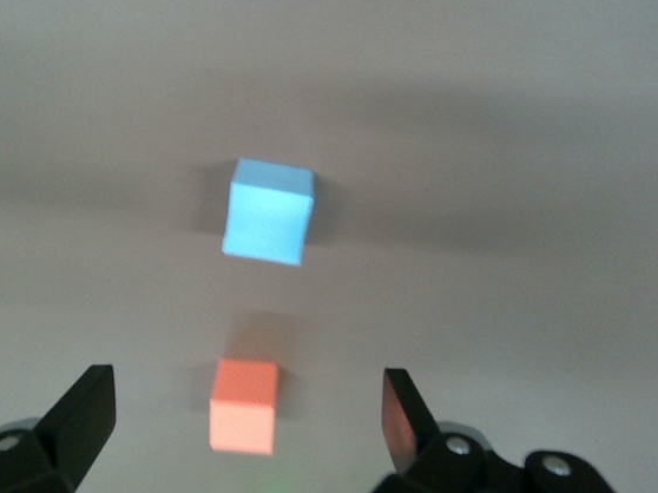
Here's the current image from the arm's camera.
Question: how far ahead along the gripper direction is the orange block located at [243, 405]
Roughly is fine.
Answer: 25 cm

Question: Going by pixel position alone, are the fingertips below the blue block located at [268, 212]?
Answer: yes

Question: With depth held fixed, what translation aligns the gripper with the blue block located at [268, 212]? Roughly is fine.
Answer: right: 0 cm, up: 4 cm

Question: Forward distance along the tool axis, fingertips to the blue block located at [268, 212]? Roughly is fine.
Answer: 19 cm

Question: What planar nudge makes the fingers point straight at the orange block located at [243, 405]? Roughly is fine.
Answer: left: 2 cm, down: 15 cm

